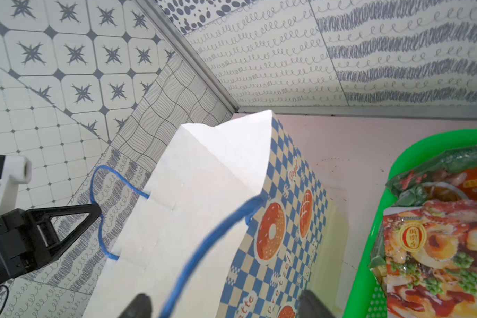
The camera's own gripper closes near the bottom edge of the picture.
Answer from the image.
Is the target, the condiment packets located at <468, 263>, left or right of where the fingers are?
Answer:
That's right.
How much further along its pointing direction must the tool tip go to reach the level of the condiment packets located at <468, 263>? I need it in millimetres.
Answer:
89mm along the approach axis.
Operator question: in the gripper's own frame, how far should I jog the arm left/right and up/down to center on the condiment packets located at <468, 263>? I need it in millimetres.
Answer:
Move the gripper 217mm right and 72mm down.
